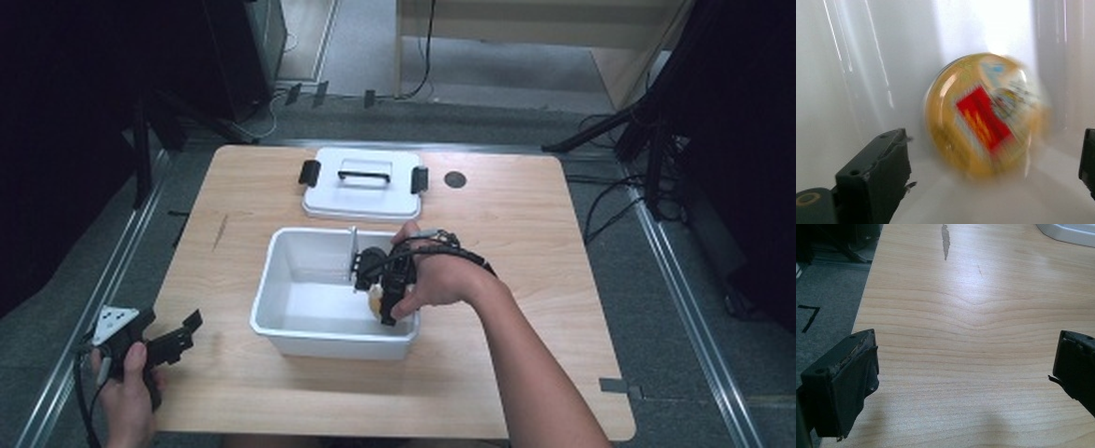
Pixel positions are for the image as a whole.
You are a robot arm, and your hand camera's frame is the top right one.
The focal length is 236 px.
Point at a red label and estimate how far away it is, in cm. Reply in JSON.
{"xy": [984, 116], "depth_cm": 15.9}
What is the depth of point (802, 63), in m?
0.14
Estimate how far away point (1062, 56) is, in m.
0.17
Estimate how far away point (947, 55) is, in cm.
15.5
